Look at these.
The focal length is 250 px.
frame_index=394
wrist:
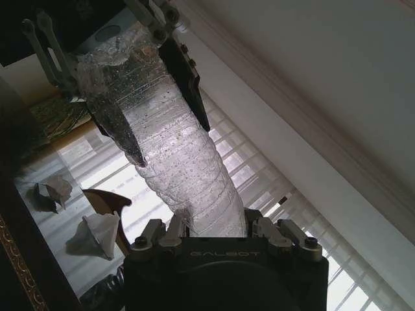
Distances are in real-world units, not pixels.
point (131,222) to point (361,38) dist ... 2.34 m
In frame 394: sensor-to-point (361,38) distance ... 1.49 m
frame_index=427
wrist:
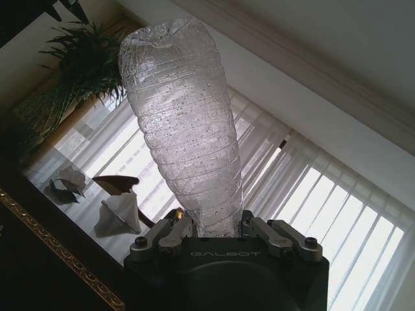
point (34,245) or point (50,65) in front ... point (34,245)
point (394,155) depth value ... 1.91 m
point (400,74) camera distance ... 1.70 m
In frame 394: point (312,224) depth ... 2.65 m
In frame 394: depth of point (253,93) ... 2.17 m
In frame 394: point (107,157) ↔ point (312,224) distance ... 2.30 m
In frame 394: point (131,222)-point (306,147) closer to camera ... point (306,147)
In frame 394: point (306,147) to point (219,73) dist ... 1.08 m
